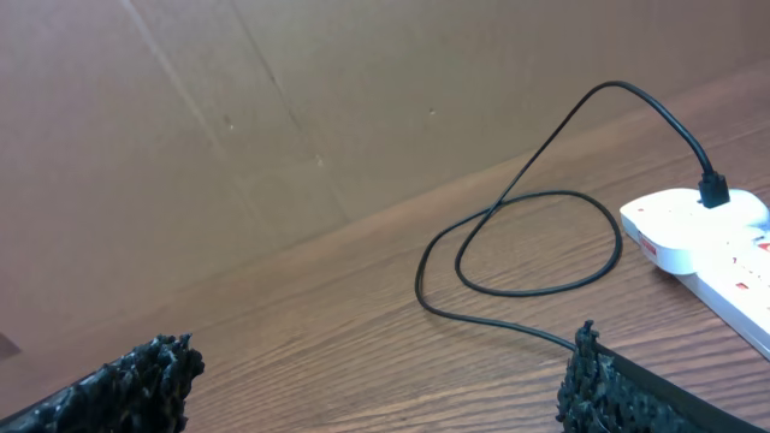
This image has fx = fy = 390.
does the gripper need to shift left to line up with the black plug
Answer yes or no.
no
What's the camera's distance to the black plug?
around 0.254 m
